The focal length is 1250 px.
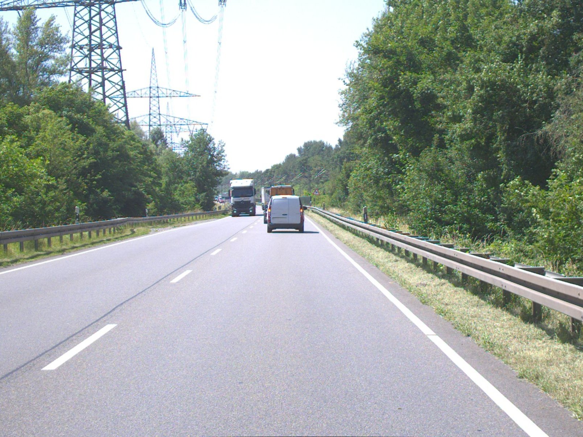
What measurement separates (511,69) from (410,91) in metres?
19.2

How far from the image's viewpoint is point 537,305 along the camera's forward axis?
14655 millimetres

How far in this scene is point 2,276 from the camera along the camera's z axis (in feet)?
80.8

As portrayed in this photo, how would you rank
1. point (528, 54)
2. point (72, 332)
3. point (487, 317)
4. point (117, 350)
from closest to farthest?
point (117, 350) < point (72, 332) < point (487, 317) < point (528, 54)

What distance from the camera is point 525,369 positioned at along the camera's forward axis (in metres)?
11.1

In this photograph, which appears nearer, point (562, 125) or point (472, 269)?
point (472, 269)

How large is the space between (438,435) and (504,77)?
2859 centimetres

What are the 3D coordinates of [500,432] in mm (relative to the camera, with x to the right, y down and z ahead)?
(1384, 1406, 8266)

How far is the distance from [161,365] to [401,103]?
4510cm

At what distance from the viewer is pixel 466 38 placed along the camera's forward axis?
53944mm

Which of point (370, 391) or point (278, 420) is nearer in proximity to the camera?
point (278, 420)

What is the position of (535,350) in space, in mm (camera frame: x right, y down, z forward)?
(2353, 1263, 12040)

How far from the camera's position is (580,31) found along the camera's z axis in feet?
116

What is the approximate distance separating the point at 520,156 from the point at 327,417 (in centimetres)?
2847

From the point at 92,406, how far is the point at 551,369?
13.1 feet

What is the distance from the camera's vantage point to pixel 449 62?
5282 centimetres

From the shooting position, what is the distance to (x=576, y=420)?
28.5 ft

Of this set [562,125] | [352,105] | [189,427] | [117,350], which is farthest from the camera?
[352,105]

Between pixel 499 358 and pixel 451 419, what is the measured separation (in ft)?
11.1

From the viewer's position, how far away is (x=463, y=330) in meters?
14.5

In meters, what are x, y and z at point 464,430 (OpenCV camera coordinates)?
(1.14, 1.39, 8.23)

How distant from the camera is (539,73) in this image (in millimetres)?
35639

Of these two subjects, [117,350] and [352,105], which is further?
[352,105]
